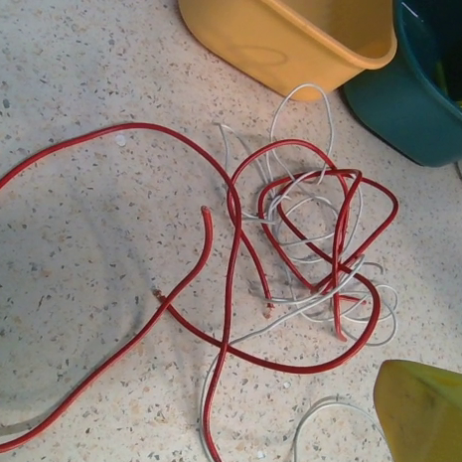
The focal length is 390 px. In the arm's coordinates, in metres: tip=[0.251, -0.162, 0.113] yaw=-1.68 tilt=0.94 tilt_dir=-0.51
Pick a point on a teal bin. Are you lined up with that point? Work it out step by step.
Teal bin: pixel (396, 99)
Spot straight below the gripper: (81, 382)
Gap right in the image ≈ 0.212 m
Gap up in the image ≈ 0.205 m
Image right, in the arm's axes = (cos(yaw), sin(yaw)) = (cos(-1.68), sin(-1.68)) = (-0.109, -0.994)
Image up, in the arm's axes = (-sin(yaw), cos(yaw)) = (0.994, -0.109)
Move = gap right × image right + gap up × image up = 0.212 × (-0.109, -0.994) + 0.205 × (0.994, -0.109) = (0.181, -0.233) m
New position = tip + move = (0.251, -0.162) + (0.181, -0.233) = (0.432, -0.395) m
Distance to move = √(0.181² + (-0.233)²) = 0.295 m
Lined up (within 0.02 m)? 0.295 ≥ 0.02, so no
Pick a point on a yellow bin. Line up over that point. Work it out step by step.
Yellow bin: pixel (288, 44)
Spot straight below the gripper: (81, 382)
Gap right in the image ≈ 0.102 m
Gap up in the image ≈ 0.206 m
Image right, in the arm's axes = (cos(yaw), sin(yaw)) = (cos(-1.68), sin(-1.68)) = (-0.109, -0.994)
Image up, in the arm's axes = (-sin(yaw), cos(yaw)) = (0.994, -0.109)
Move = gap right × image right + gap up × image up = 0.102 × (-0.109, -0.994) + 0.206 × (0.994, -0.109) = (0.194, -0.124) m
New position = tip + move = (0.251, -0.162) + (0.194, -0.124) = (0.445, -0.286) m
Distance to move = √(0.194² + (-0.124)²) = 0.230 m
Lined up before moving (within 0.02 m)? 0.230 ≥ 0.02, so no
